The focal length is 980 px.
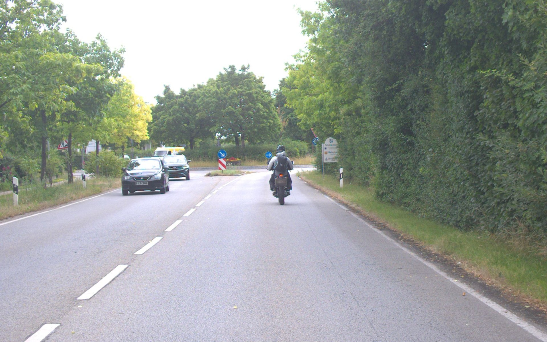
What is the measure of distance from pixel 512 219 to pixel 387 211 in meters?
9.40

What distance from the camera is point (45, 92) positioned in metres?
31.9

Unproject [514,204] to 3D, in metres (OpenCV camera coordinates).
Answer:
(3.75, 0.57, 15.11)

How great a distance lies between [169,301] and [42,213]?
17132 mm

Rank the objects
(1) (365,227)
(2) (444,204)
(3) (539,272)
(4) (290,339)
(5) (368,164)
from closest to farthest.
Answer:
(4) (290,339), (3) (539,272), (2) (444,204), (1) (365,227), (5) (368,164)

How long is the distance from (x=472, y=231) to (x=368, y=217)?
5.77 m

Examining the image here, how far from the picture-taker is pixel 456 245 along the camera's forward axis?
1514 cm

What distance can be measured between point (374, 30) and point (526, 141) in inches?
307

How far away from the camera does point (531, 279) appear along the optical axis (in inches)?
448

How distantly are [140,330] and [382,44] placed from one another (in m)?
14.0

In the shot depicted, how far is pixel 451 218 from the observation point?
1897cm

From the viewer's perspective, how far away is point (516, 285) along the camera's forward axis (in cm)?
1104

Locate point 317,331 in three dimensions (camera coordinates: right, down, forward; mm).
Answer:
(392, 1387, 8300)

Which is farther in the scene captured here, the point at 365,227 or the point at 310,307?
the point at 365,227

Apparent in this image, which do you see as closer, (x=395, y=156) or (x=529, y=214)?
(x=529, y=214)

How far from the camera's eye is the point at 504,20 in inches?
533

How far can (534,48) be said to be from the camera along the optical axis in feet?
40.4

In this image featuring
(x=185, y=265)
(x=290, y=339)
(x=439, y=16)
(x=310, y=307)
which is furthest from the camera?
(x=439, y=16)

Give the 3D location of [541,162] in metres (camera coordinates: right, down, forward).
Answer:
(3.44, -0.07, 12.45)

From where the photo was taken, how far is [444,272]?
12.8 metres

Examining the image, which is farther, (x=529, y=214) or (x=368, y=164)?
(x=368, y=164)

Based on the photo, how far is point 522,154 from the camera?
1257 centimetres

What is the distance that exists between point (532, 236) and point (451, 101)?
5677mm
